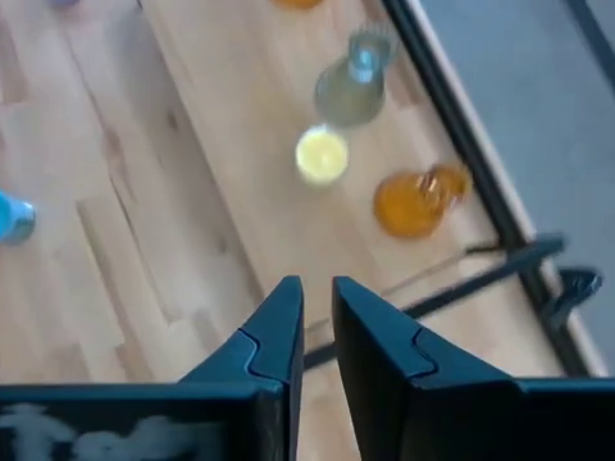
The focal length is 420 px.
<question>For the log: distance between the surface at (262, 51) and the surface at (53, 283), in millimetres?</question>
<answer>318</answer>
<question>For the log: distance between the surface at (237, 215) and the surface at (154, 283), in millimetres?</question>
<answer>117</answer>
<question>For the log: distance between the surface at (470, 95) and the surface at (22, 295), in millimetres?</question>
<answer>1398</answer>
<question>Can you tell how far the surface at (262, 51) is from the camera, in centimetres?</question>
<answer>41.8</answer>
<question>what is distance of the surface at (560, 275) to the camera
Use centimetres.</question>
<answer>46.1</answer>
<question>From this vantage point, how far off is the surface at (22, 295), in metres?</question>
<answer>0.406</answer>
